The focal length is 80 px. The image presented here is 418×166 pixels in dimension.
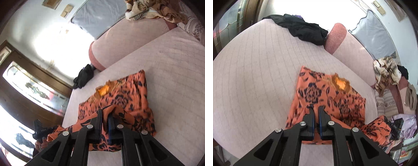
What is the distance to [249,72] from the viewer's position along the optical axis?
0.160 metres

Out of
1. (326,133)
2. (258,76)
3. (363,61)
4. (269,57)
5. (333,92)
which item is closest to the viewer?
(326,133)

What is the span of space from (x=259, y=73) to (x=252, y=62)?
0.051 m

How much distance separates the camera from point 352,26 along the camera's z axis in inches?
18.88

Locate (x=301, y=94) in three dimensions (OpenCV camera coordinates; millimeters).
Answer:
(-34, 16, 202)

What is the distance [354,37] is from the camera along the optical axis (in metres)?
0.453

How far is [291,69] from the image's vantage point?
24.4 cm

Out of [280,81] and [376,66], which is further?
[376,66]

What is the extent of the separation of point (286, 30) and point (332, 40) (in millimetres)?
313

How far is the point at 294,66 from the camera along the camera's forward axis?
253 millimetres

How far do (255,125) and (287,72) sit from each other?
17.7 cm

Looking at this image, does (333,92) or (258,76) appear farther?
(333,92)

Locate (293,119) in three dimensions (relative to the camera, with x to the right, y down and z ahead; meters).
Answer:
(-0.047, 0.069, 0.159)

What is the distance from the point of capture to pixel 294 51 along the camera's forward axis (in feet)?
0.930

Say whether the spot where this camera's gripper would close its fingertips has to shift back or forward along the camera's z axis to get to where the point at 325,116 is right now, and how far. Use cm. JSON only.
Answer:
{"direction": "back", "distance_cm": 4.2}

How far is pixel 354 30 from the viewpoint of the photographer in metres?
0.474

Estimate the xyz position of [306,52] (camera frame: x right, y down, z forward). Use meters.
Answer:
(-0.039, -0.157, 0.319)

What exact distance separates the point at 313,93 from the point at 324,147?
0.171m

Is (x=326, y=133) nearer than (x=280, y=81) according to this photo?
Yes

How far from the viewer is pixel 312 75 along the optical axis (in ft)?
0.817

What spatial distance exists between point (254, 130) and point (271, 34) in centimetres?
36.8

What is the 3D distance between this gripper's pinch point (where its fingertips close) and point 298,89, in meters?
0.093

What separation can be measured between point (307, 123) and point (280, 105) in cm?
12.9

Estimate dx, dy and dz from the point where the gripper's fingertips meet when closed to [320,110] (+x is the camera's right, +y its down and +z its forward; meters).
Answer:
(0.007, -0.005, -0.030)

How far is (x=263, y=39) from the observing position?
0.723 feet

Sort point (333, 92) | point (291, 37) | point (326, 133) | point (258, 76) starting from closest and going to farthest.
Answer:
point (326, 133), point (258, 76), point (333, 92), point (291, 37)

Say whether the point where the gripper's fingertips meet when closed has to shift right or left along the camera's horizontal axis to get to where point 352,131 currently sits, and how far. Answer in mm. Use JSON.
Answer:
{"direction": "right", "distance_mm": 36}
